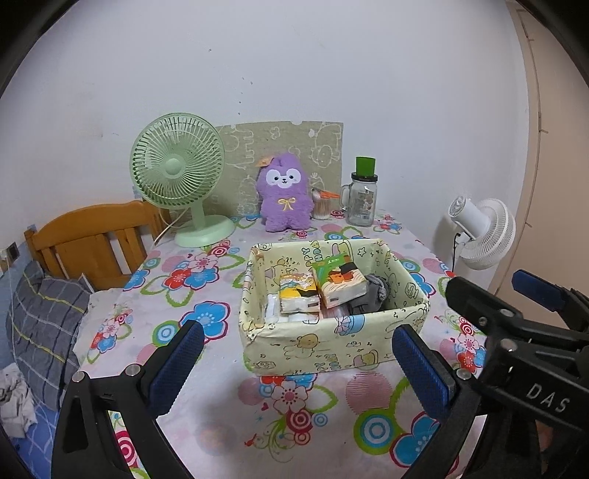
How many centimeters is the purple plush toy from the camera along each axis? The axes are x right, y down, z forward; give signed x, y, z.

(-3.6, -15.6, 55.2)

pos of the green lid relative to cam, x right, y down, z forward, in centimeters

(17.6, -23.1, 52.4)

